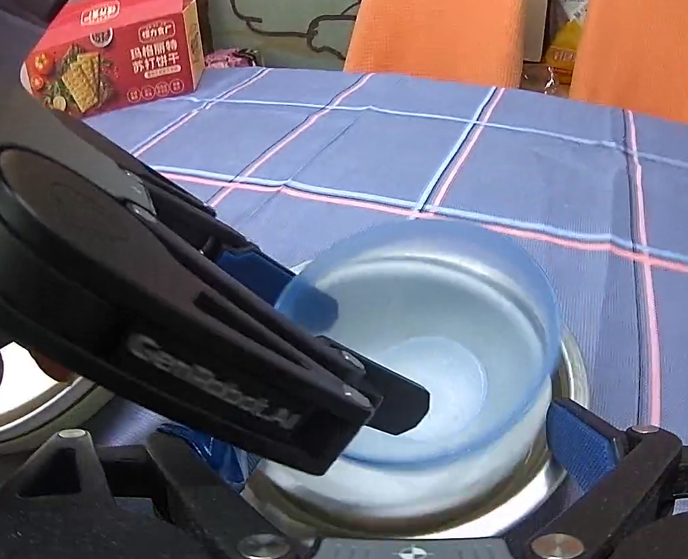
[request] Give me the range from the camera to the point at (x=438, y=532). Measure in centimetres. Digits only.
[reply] 12.4
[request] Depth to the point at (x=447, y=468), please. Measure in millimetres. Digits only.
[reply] 125
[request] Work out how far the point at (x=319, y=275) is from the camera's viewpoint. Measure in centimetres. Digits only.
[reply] 18.3
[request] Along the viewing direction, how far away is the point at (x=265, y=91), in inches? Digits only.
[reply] 22.6
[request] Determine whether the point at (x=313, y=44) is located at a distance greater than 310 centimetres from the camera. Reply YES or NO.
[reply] NO
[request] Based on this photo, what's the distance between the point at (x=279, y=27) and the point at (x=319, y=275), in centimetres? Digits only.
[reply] 174.7
